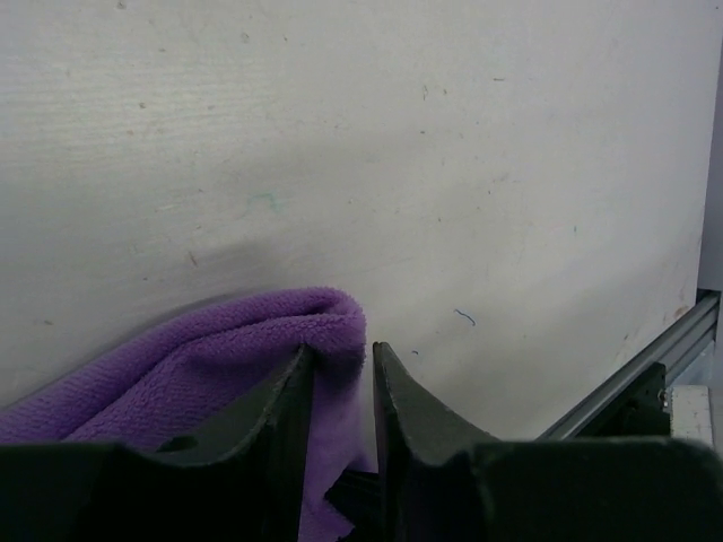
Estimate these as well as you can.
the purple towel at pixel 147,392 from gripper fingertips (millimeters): 69
